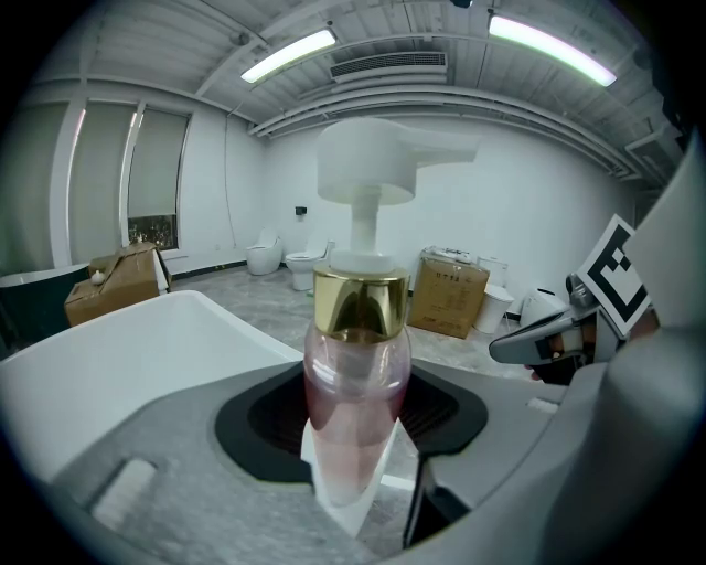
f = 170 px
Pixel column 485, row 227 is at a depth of 1.72 metres.
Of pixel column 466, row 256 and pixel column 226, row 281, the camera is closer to pixel column 466, row 256.
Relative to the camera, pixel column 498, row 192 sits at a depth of 1.55 metres.
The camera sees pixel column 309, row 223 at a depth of 2.70 metres.
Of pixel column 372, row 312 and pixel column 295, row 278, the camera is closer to pixel column 372, row 312.
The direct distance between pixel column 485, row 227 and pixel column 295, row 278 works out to 2.51 metres.
